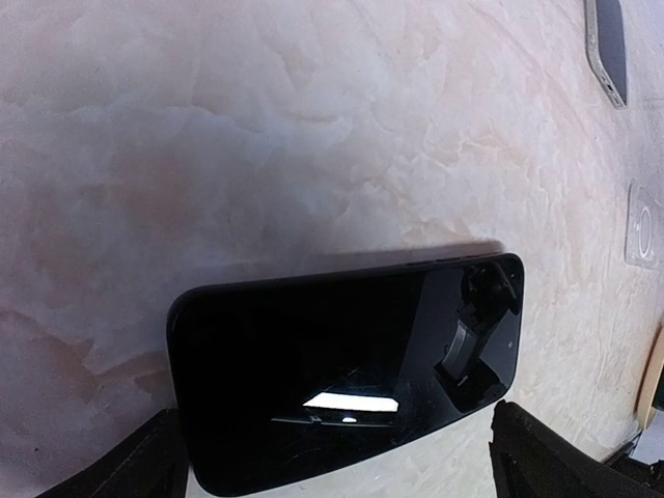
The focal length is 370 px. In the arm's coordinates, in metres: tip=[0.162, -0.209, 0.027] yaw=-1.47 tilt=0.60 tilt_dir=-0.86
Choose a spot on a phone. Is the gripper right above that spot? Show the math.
Phone: pixel (348, 368)
Where the gripper would land: (312, 406)
Error right in the picture ≈ 0.013 m
Error up in the picture ≈ 0.010 m
Picture right, in the arm's axes = (cos(yaw), sin(yaw)) = (cos(-1.47), sin(-1.47)) = (0.101, -0.995)
Picture up, in the arm's axes = (-sin(yaw), cos(yaw)) = (0.995, 0.101)
Move = error right × picture right + error up × picture up = 0.013 × (0.101, -0.995) + 0.010 × (0.995, 0.101) = (0.011, -0.012) m
Goal = tip + move = (0.162, -0.209) + (0.011, -0.012) = (0.173, -0.221) m
Distance to move = √(0.011² + (-0.012)²) = 0.016 m
Lined up (within 0.02 m)? 0.016 < 0.02, so yes
